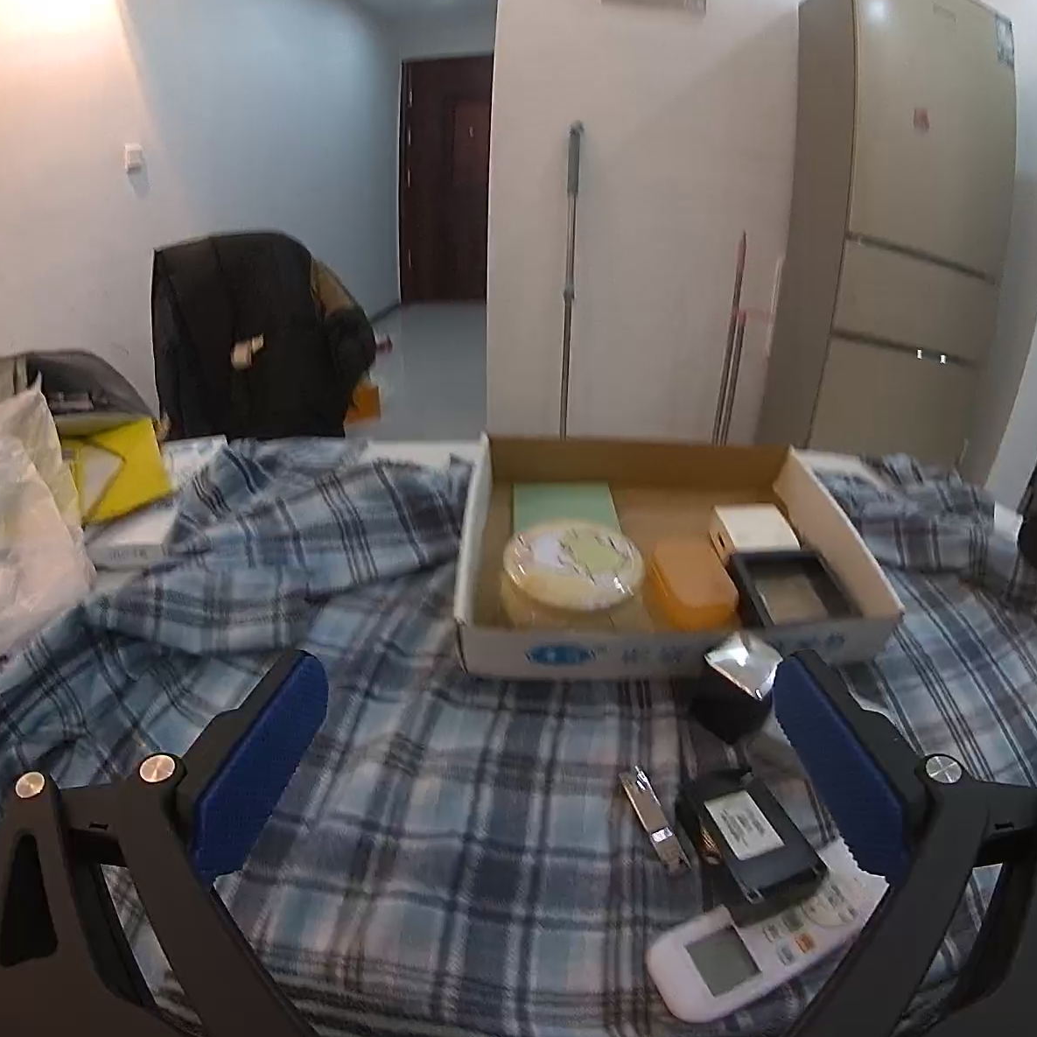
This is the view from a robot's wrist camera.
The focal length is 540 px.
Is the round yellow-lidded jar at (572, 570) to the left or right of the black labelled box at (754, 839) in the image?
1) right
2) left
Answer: 2) left
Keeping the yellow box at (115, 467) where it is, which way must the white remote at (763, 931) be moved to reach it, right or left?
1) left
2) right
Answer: 1) left
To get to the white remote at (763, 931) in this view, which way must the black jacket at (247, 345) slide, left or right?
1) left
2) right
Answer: 2) right
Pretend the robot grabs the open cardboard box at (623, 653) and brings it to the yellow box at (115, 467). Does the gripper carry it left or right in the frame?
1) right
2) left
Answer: 2) left
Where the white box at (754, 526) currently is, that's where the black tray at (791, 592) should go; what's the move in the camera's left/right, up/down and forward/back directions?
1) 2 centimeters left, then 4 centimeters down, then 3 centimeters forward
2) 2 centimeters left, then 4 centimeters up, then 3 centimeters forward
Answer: 2) 2 centimeters left, then 4 centimeters up, then 3 centimeters forward
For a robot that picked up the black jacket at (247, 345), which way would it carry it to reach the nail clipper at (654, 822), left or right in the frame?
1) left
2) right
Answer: 2) right
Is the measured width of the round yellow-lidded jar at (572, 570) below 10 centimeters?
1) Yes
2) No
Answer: 1) Yes
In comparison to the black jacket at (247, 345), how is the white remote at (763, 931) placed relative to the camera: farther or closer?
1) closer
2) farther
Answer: 1) closer
